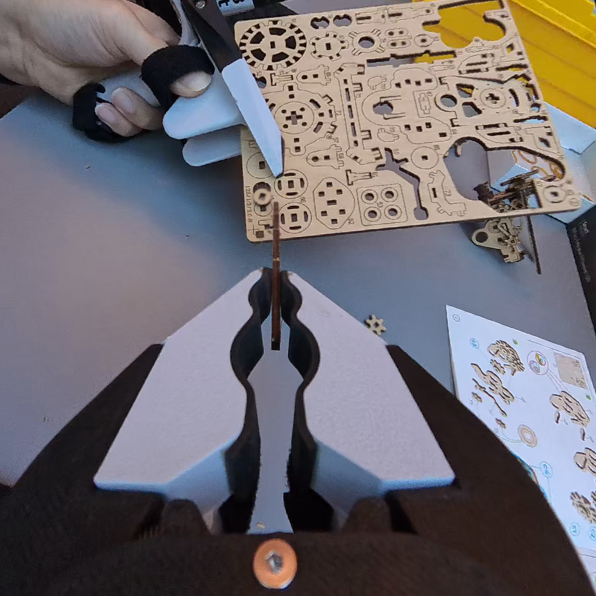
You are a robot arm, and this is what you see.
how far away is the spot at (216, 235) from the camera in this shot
roughly 25.5 cm
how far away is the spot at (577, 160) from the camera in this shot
roughly 53.7 cm
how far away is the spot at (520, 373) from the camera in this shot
roughly 29.4 cm
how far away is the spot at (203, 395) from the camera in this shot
roughly 7.9 cm
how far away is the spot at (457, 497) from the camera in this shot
roughly 6.3 cm
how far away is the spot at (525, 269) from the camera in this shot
roughly 37.0 cm
